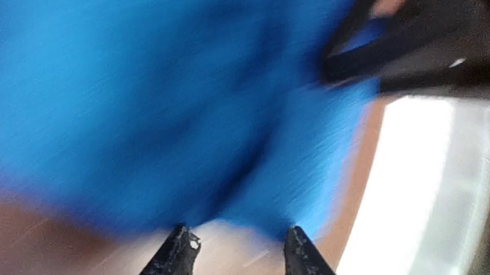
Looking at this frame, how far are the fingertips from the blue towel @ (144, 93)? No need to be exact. 7 cm from the fingertips.
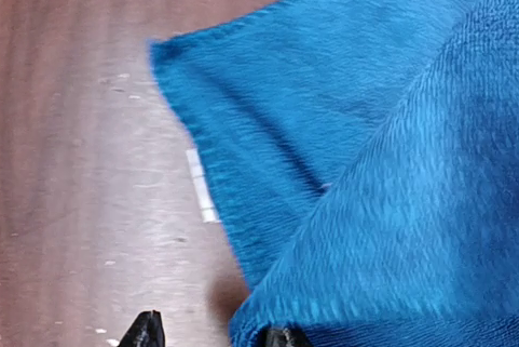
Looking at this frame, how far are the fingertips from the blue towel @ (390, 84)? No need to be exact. 9 cm from the fingertips.
